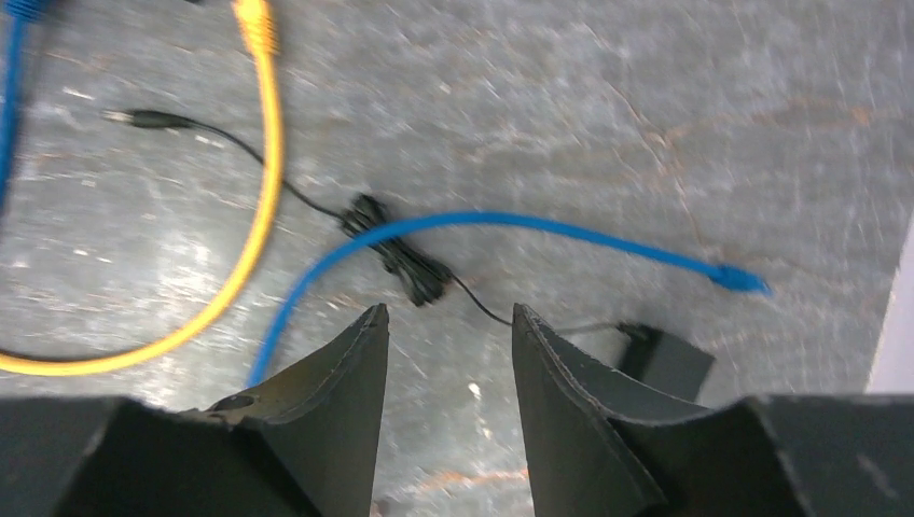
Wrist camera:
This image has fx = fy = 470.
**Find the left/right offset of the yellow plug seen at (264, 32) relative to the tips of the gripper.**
Estimate: 8.7 cm left.

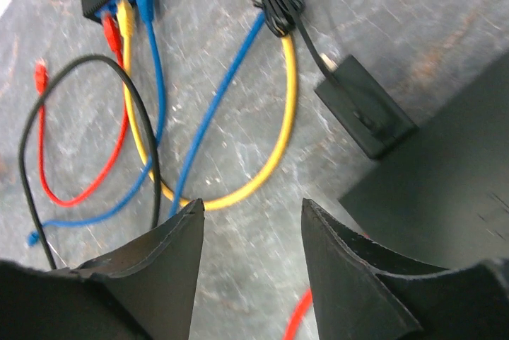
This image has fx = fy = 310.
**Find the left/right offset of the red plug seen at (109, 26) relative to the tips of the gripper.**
Estimate: 14.2 cm left.

